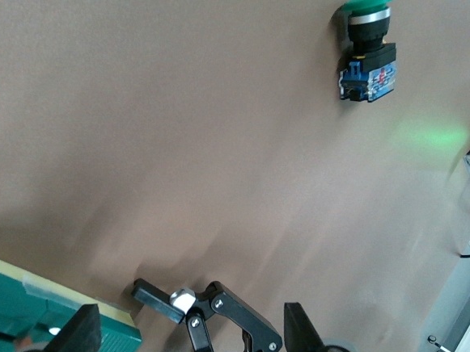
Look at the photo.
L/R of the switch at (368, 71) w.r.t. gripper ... Right
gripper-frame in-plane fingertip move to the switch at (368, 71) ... 5 inches to the right; 6 inches up
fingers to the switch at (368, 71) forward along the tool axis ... 4 inches
